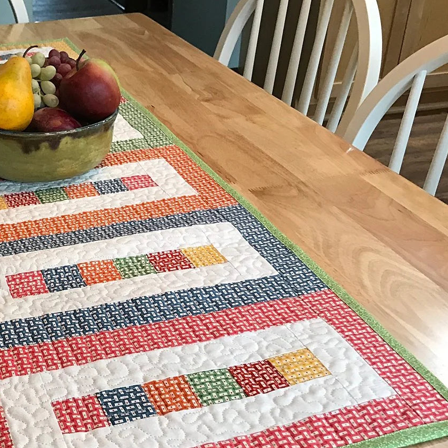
Compare the quilted table runner with the green ceramic bowl: which one is closer to the camera? Answer in a sentence.

When the quilted table runner and the green ceramic bowl are compared by distance to the camera, the closer is the quilted table runner.

Distance from camera: which is greater, the point at (323, 193) or the point at (2, 279)? Answer in a sentence.

When the point at (323, 193) and the point at (2, 279) are compared by camera distance, the farther is the point at (323, 193).

Report the depth value at the point at (382, 411). Answer in feet. A rough figure will do. Answer in a sentence.

The depth of the point at (382, 411) is 4 ft.

Would you say the yellow pear sits under 3 ft away from the camera? True or false?

False

Need depth of the red apple at (90, 91) from the camera. Answer in feet. A rough figure will do. Answer in a sentence.

The depth of the red apple at (90, 91) is 5 ft.

